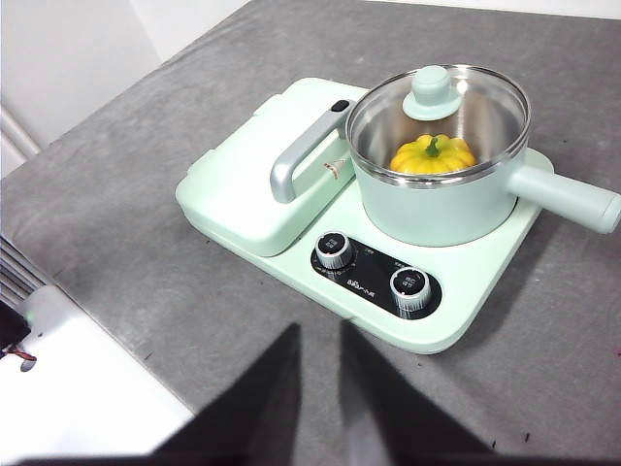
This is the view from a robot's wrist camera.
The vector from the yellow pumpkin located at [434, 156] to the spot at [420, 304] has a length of 14 cm.
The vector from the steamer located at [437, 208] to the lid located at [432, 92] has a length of 10 cm.
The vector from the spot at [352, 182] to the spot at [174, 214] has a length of 27 cm.
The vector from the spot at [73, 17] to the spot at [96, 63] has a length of 15 cm.
